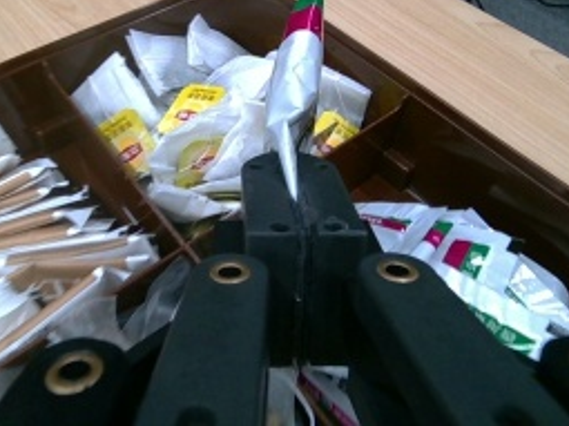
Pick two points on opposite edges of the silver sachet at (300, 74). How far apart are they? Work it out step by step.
True span ≈ 1.3 cm
Edge pixels: (272, 70), (321, 78)
Span in pixels = √((321 − 272)² + (78 − 70)²) = 50 px
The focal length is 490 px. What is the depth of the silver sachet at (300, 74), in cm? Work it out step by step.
Depth = focal length × true span / span in pixels = 490 × 1.3 / 50 = 12.7 cm
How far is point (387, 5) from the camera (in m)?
0.371
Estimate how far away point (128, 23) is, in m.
0.252
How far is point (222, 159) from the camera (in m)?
0.213
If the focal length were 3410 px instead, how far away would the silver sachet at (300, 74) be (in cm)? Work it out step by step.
Depth = focal length × true span / span in pixels = 3410 × 1.3 / 50 = 88.7 cm
